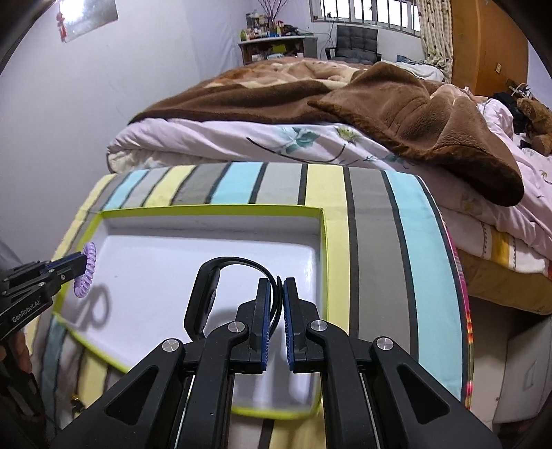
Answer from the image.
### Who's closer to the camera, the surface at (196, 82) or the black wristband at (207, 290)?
the black wristband at (207, 290)

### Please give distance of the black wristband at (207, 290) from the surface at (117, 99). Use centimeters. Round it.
145 cm

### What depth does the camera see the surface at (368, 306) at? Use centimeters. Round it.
15 cm

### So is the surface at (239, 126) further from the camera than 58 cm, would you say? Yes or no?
no

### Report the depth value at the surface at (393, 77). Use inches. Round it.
16 in

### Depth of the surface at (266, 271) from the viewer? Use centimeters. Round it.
14 cm

